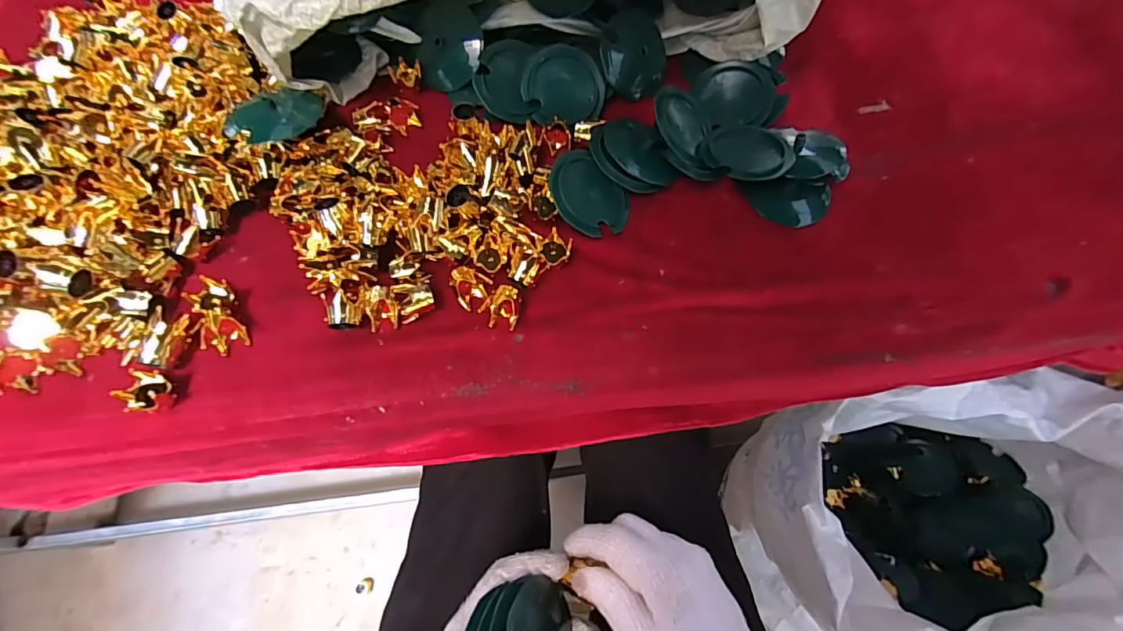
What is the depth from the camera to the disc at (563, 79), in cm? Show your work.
Edge pixels: (521, 84), (604, 84)
Actual span across the line of sight: about 7.7 cm
Span in pixels = 604 - 521 = 83 px
Focal length: about 480 px
Depth = focal length * actual span / span in pixels = 480 * 7.7 / 83 = 44.5 cm
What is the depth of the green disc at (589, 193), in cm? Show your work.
Edge pixels: (554, 162), (620, 232)
Actual span across the line of sight: about 7.8 cm
Span in pixels = sqrt((620 - 554)^2 + (232 - 162)^2) = 96 px
Depth = focal length * actual span / span in pixels = 480 * 7.8 / 96 = 39.0 cm
